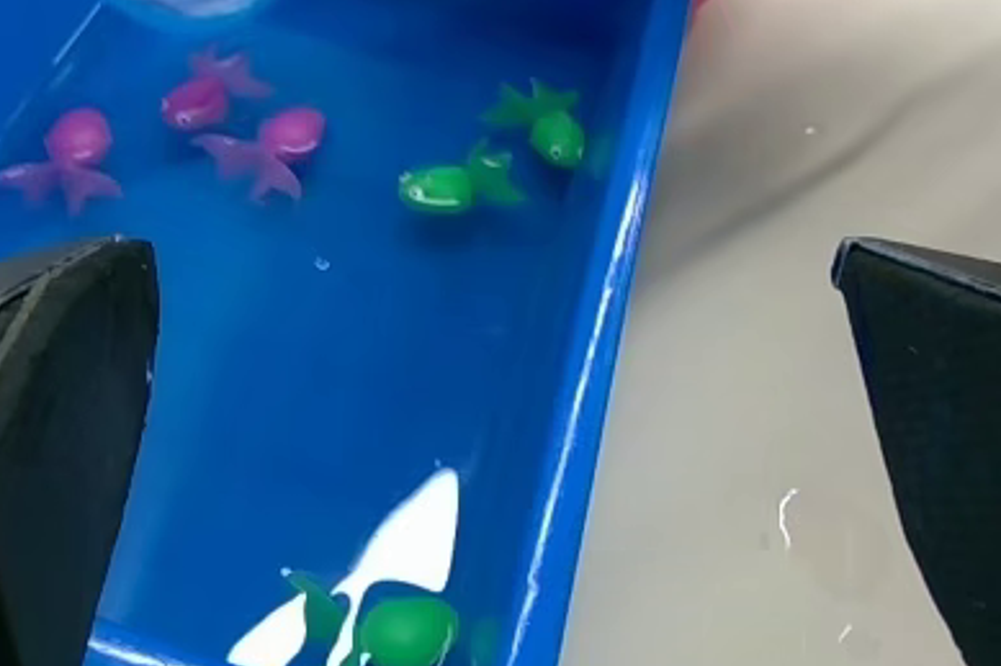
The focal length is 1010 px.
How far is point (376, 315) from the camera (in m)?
0.27
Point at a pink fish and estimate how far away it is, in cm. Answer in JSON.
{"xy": [78, 142], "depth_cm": 28.3}
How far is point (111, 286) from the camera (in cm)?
8.3
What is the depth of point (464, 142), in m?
0.32
